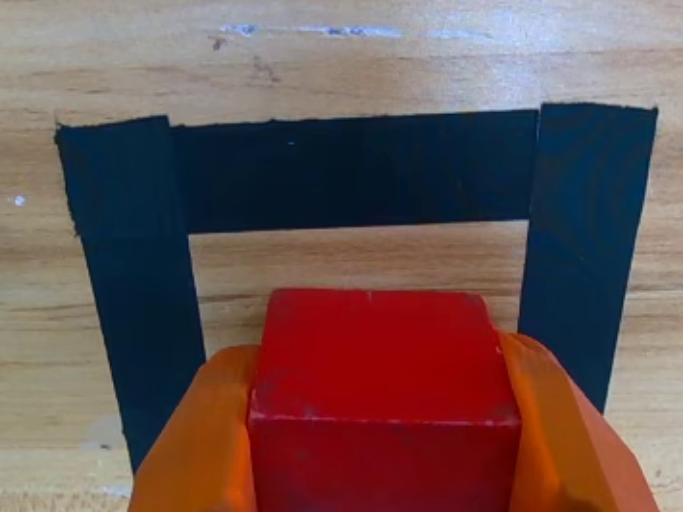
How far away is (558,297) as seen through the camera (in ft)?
0.477

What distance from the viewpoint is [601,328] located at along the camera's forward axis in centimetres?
14.8

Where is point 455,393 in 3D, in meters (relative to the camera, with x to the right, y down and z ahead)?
(0.017, 0.021, 0.115)

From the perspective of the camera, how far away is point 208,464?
0.331 ft

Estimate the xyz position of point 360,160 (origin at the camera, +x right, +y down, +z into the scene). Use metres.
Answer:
(0.003, -0.016, 0.134)

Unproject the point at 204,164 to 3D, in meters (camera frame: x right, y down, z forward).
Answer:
(-0.024, -0.016, 0.134)

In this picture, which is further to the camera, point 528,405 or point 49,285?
point 49,285

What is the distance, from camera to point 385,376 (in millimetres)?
118

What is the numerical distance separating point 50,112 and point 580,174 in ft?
0.302

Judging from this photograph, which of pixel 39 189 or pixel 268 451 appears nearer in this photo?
pixel 268 451

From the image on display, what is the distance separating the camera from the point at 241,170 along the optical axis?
0.135 meters

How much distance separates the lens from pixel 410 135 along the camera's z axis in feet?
0.434

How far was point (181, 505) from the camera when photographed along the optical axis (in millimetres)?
94

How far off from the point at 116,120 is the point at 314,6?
0.038 m

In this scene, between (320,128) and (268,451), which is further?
(320,128)

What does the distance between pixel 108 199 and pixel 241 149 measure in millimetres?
26

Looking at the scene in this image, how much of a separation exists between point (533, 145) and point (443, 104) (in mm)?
18

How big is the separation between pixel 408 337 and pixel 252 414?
31 mm

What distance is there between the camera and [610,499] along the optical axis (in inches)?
3.64

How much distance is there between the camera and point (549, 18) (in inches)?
4.91

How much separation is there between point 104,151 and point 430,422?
7.3 centimetres
